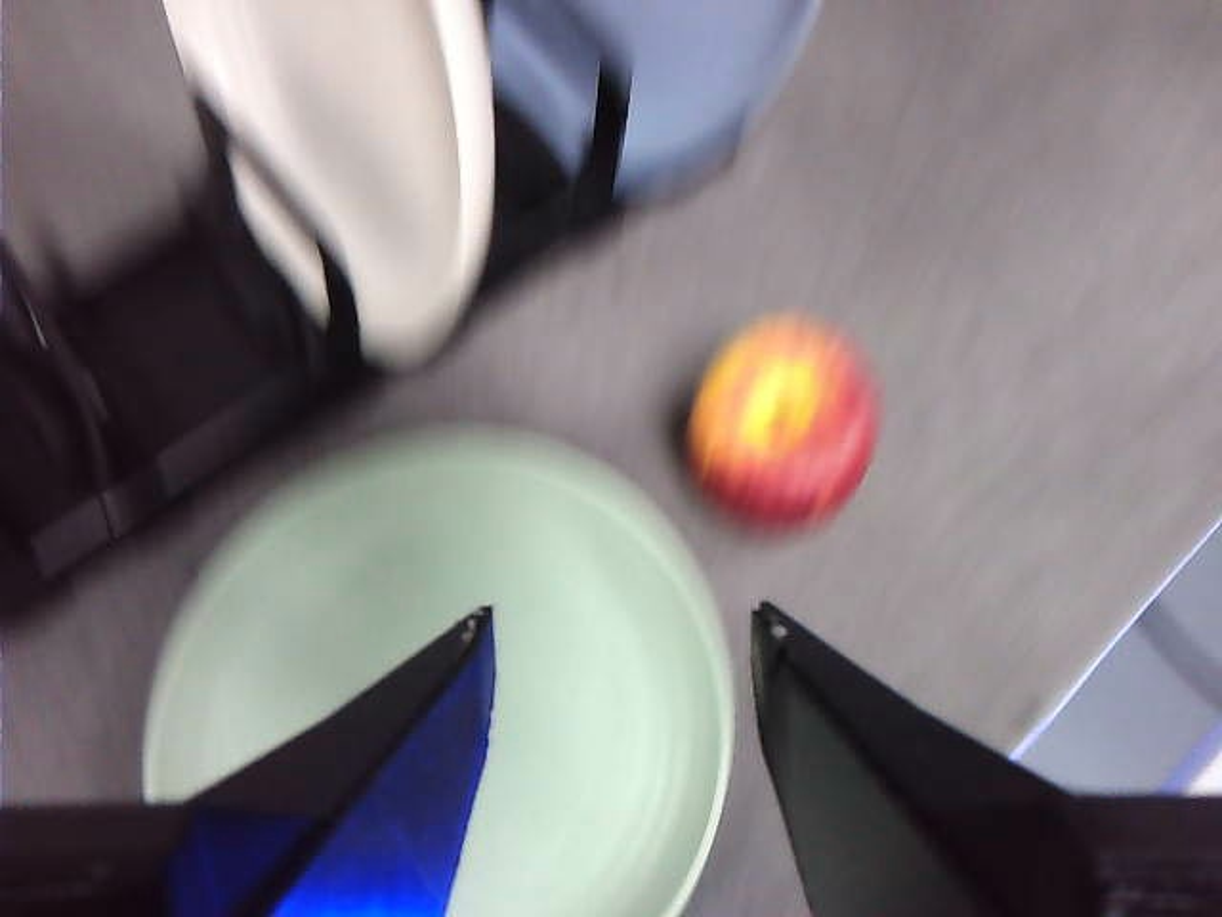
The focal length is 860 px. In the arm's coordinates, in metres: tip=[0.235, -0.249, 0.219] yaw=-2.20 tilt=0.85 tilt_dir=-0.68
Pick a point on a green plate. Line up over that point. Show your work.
Green plate: at (417, 530)
Going straight down, the gripper lands at: (597, 801)
Error right in the picture ≈ -0.073 m
Error up in the picture ≈ 0.100 m
Picture right, in the arm's axes = (cos(yaw), sin(yaw)) = (cos(-2.20), sin(-2.20)) = (-0.589, -0.808)
Picture up, in the arm's axes = (-sin(yaw), cos(yaw)) = (0.808, -0.589)
Move = error right × picture right + error up × picture up = -0.073 × (-0.589, -0.808) + 0.100 × (0.808, -0.589) = (0.124, 0.000) m
Goal = tip + move = (0.235, -0.249) + (0.124, 0.000) = (0.359, -0.249) m
Distance to move = √(0.124² + 0.000²) = 0.124 m
Lined up before moving (within 0.02 m)? 0.124 ≥ 0.02, so no
